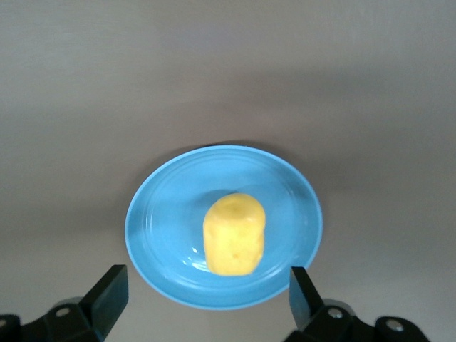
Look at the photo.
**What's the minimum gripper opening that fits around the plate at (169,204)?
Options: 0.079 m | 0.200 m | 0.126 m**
0.200 m

